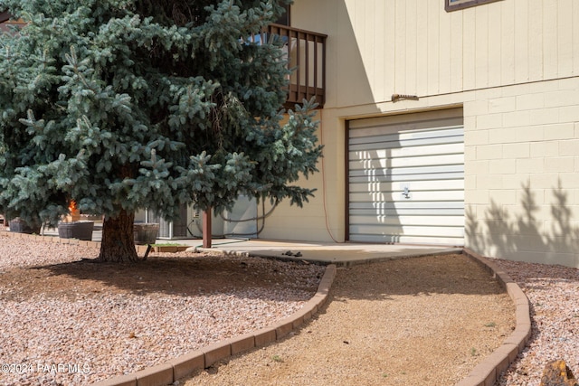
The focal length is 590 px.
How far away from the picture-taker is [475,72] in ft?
29.8

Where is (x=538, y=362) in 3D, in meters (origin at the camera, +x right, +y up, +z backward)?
(1.72, -1.17, -4.04)

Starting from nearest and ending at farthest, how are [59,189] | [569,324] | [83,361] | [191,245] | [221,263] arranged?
1. [83,361]
2. [569,324]
3. [59,189]
4. [221,263]
5. [191,245]

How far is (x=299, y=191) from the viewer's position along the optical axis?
6770mm

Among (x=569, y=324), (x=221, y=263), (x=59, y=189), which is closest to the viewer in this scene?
(x=569, y=324)

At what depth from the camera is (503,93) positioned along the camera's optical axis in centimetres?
880

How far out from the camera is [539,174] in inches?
331

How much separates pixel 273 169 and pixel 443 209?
176 inches

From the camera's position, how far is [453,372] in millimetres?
3869

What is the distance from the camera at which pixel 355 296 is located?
616 centimetres

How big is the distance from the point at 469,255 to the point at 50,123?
6.08 metres

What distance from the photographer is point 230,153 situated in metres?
6.12

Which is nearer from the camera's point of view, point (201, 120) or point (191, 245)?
point (201, 120)

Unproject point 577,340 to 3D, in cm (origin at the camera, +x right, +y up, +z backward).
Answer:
(219, -112, -446)

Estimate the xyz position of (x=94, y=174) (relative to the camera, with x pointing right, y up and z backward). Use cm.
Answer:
(-193, 19, -580)

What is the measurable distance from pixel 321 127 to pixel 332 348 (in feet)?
23.0

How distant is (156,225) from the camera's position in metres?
10.4

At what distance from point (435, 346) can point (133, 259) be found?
13.2 ft

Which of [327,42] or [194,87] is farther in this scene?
[327,42]

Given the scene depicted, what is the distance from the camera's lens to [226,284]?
20.5 ft

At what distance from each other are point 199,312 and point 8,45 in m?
3.18

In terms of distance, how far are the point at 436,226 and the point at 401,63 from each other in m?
2.81

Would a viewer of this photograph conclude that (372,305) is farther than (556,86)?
No
